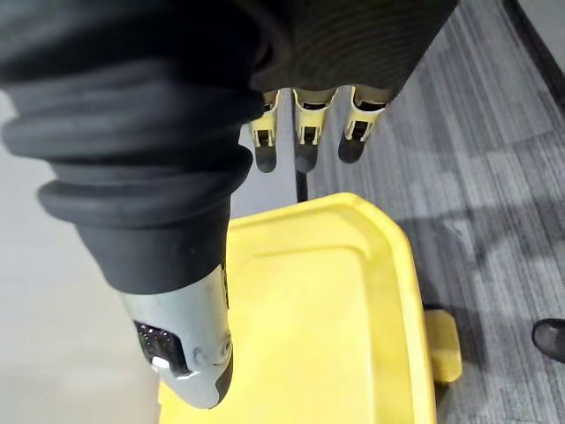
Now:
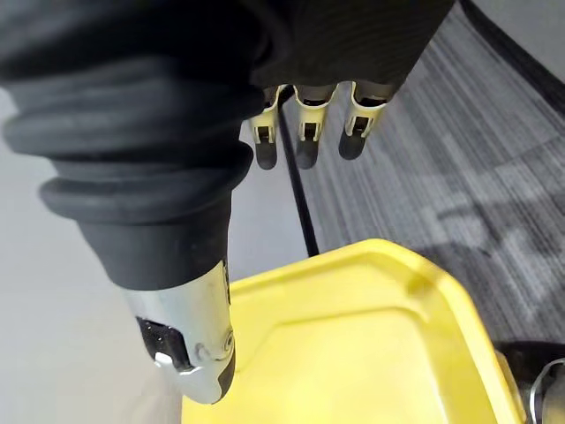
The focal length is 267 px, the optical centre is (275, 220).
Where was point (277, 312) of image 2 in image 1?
[256, 244]
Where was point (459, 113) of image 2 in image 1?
[468, 93]
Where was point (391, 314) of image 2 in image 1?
[344, 251]
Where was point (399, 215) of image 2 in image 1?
[389, 186]
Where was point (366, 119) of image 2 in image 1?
on the gripper
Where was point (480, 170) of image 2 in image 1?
[473, 153]
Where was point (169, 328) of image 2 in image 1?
on the gripper
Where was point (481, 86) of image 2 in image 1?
[495, 68]
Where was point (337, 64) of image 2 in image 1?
on the gripper
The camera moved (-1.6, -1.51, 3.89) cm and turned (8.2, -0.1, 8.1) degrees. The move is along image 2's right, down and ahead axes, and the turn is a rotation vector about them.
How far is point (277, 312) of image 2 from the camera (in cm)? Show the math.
Match in image 1: (256, 244)
Lens distortion: small
With the camera's turn undone = (256, 244) rotated by (-8.2, 0.1, -8.1) degrees = (262, 286)
Disparity in y = 286 - 312 = -26 px
Pixels from centre = 286 - 220 = 66 px
Depth = (focal length · move down - pixels from centre · move ahead) / disparity = (267 · (-1.51) - 66 · 3.89) / (-26) = (-403.17 - 256.74) / (-26) = -659.91 / (-26) = 25.4 cm
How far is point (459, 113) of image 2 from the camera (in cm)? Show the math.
Match in image 1: (468, 93)
Lens distortion: small
With the camera's turn undone = (468, 93) rotated by (-8.2, 0.1, -8.1) degrees = (441, 113)
Disparity in x = 441 - 459 = -18 px
Pixels from centre = 441 - 275 = 166 px
Depth = (focal length · move right - pixels from centre · move ahead) / disparity = (267 · (-1.6) - 166 · 3.89) / (-18) = (-427.2 - 645.74) / (-18) = -1072.94 / (-18) = 59.6 cm
